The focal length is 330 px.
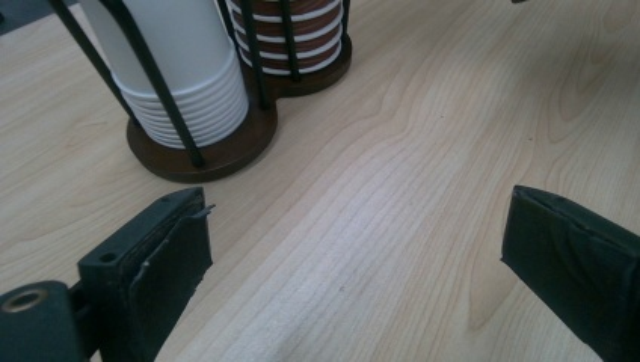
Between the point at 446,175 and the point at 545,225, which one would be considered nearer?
the point at 545,225

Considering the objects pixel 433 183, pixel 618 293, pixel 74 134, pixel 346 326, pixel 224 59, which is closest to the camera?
pixel 618 293

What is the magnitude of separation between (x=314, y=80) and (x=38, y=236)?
0.210m

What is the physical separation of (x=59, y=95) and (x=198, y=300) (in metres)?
0.221

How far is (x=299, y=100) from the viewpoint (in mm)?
260

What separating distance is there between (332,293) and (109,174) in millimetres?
170

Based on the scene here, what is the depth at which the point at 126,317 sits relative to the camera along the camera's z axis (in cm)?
5.8

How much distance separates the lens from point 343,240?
0.631 feet

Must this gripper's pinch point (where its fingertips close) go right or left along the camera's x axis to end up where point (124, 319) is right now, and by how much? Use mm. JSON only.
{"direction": "left", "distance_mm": 46}

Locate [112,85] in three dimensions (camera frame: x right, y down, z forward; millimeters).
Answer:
(-127, -59, 199)

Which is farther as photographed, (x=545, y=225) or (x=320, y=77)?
(x=320, y=77)

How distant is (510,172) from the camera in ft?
0.719

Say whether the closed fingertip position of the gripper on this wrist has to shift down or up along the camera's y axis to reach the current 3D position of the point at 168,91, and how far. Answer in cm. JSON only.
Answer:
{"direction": "up", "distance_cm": 5.0}

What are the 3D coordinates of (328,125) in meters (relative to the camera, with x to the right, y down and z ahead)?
(0.007, -0.041, 0.245)

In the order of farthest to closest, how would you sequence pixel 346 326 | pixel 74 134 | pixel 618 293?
pixel 74 134 → pixel 346 326 → pixel 618 293

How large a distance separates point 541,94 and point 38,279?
0.369m

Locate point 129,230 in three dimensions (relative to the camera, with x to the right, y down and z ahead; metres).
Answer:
(-0.039, 0.010, 0.067)

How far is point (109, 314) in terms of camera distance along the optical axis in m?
0.058

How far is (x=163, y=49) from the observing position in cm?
16.4

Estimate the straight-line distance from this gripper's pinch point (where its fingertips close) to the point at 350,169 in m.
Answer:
0.111

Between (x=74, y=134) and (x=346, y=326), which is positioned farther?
(x=74, y=134)

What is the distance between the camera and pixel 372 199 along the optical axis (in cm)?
20.8

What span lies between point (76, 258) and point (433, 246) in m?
0.207

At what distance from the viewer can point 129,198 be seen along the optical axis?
21.0cm

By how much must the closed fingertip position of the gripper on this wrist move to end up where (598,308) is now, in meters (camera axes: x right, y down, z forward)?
(0.046, 0.019, -0.047)

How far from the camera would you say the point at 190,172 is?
0.207 metres

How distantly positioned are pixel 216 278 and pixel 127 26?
12.8 cm
